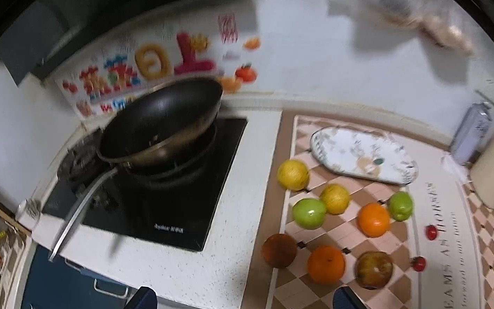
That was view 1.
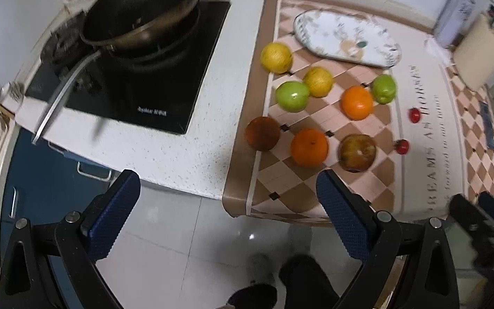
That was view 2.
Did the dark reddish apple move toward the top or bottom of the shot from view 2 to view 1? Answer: Bottom
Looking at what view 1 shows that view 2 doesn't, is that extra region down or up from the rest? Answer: Up
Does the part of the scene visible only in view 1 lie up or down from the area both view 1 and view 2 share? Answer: Up
